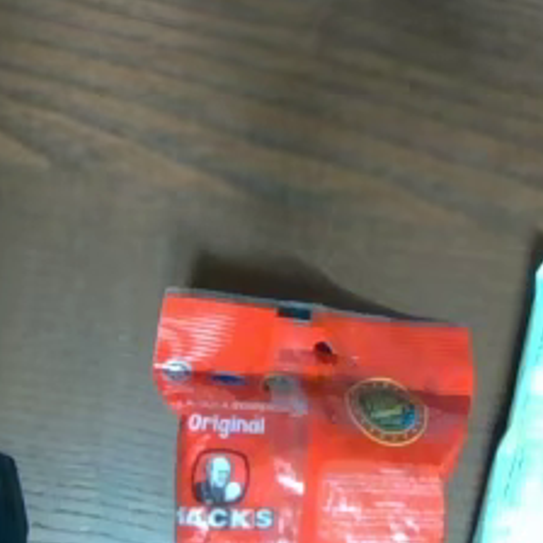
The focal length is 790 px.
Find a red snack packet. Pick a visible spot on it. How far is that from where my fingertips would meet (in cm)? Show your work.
Where the fingertips would meet: at (329, 500), depth ≈ 9.5 cm
Red snack packet: at (318, 393), depth ≈ 26.2 cm
Ahead = object depth − fingertip depth = 26.2 − 9.5 = 16.7 cm
Right of the fingertips ≈ -0.5 cm
Down from the fingertips ≈ 2.3 cm
Straight-line distance = √(ahead² + right² + down²) = √(16.7² + (-0.5)² + 2.3²) = 16.9 cm
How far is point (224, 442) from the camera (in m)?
0.246
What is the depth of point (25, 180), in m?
0.291
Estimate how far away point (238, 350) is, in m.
0.263
